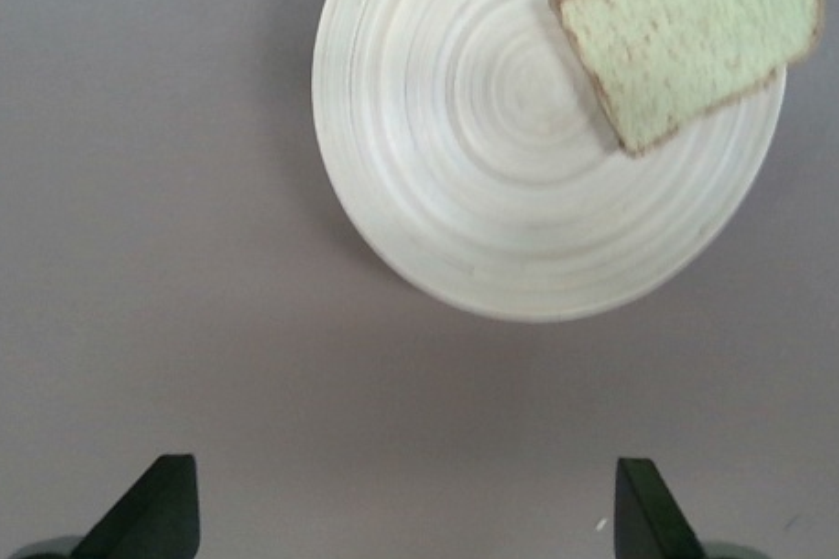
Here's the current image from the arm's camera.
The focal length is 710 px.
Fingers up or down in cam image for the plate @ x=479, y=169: up
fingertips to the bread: 14.5 inches
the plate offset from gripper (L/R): right 1.1 inches
